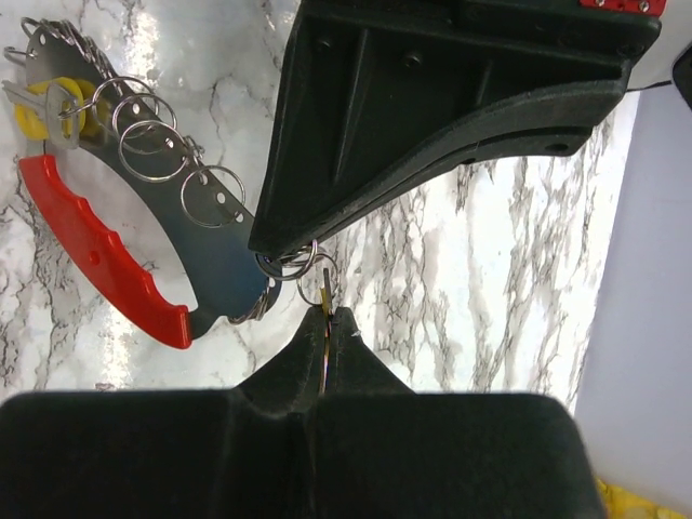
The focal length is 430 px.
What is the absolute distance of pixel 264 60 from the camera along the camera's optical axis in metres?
0.26

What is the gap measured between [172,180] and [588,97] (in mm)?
136

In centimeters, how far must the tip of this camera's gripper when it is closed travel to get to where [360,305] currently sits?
18.8

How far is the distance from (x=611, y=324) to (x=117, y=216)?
0.61 m

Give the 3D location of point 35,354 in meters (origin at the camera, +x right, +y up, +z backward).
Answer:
(-0.160, -0.047, -0.214)

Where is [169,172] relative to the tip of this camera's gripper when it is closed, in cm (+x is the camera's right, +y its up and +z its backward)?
(-5.9, 5.2, -0.4)

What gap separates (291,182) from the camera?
14.1 cm

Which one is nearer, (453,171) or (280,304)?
(280,304)

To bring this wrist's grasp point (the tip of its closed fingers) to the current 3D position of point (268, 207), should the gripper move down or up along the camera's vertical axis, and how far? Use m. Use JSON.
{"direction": "up", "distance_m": 0.038}

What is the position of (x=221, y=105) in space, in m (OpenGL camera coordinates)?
(-0.075, 0.092, -0.249)

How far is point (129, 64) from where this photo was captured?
0.22 metres

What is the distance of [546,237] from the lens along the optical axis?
482mm

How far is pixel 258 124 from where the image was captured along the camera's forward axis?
26.5 centimetres

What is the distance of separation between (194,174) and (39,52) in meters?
0.08

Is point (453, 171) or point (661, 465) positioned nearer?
point (453, 171)

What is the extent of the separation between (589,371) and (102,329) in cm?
61.1

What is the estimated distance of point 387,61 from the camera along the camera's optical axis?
132 millimetres

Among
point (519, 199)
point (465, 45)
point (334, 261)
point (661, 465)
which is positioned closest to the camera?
point (465, 45)

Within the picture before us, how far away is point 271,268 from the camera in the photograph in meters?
0.15

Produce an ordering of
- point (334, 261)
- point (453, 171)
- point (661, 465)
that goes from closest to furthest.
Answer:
point (334, 261)
point (453, 171)
point (661, 465)

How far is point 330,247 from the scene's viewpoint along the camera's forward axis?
12.23 inches

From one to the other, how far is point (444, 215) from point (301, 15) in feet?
0.88

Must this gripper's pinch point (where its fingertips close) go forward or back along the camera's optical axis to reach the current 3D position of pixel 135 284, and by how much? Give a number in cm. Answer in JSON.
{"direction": "forward", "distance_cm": 2.2}

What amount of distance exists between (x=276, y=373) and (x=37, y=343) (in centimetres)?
19.1

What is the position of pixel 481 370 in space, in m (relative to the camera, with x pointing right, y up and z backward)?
(0.140, -0.115, -0.447)

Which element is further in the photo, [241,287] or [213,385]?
[213,385]

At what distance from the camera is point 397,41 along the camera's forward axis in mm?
126
